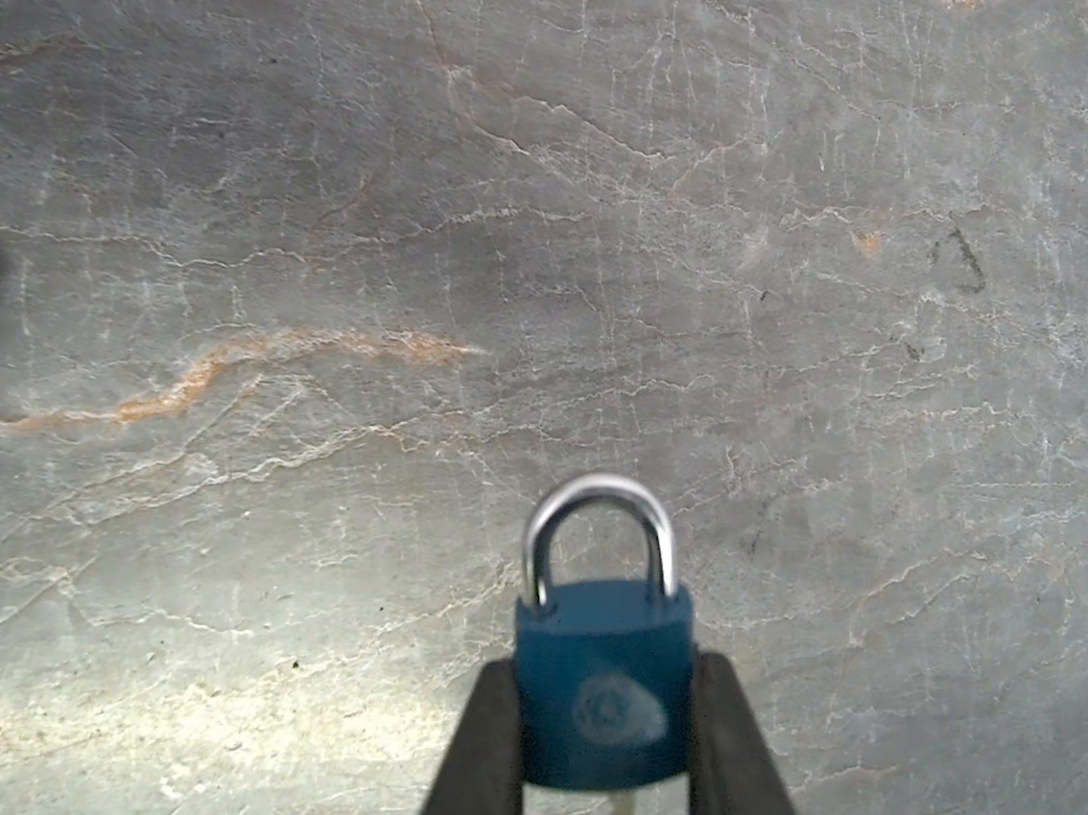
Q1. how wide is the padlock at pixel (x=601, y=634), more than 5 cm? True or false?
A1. False.

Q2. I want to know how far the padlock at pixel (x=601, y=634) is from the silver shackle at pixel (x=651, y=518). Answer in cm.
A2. 1.5

